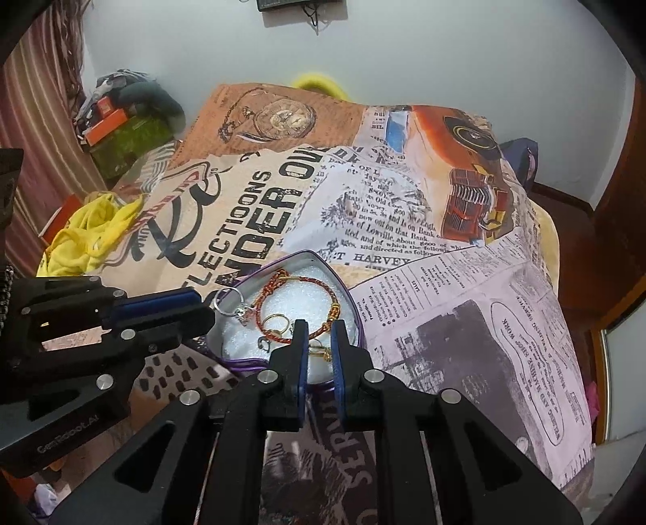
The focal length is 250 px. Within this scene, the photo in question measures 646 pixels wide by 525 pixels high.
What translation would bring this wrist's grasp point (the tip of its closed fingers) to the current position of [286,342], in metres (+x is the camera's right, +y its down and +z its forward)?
(-0.017, 0.009, 0.014)

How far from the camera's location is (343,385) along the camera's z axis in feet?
0.244

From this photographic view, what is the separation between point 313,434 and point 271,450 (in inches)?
1.07

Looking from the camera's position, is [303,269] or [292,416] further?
[303,269]

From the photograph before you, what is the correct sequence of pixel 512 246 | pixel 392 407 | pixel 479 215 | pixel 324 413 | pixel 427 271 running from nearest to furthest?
pixel 392 407 < pixel 324 413 < pixel 427 271 < pixel 512 246 < pixel 479 215

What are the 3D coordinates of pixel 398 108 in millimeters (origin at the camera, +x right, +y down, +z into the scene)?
(235, -443, 567)

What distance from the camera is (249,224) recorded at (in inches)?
9.62

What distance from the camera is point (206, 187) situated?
0.284 metres

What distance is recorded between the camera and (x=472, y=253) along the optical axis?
208 mm

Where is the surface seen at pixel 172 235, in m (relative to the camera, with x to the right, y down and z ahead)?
(-0.157, -0.035, 0.243)

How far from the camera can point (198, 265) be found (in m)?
0.223

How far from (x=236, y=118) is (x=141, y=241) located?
37.1cm

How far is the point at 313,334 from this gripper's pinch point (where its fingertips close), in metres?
0.018

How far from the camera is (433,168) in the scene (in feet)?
1.252

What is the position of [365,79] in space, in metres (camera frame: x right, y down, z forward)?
(0.256, -0.924, 0.959)

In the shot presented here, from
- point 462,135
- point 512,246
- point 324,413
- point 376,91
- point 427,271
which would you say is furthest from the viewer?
point 376,91

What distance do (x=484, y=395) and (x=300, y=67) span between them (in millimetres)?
1396

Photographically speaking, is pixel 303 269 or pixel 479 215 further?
pixel 479 215

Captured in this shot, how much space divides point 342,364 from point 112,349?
0.300 ft

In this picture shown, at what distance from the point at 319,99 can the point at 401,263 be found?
0.596 m

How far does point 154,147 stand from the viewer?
121.3 centimetres

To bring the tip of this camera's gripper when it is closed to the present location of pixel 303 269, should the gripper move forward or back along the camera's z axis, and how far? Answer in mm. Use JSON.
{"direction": "forward", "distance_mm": 51}

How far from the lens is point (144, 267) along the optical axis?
217 mm

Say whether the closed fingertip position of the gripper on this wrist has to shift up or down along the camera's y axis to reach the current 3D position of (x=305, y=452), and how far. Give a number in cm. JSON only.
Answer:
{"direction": "down", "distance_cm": 7.0}

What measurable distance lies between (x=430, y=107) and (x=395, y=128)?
0.515ft

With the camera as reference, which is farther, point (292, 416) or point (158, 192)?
point (158, 192)

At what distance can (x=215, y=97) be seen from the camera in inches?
19.38
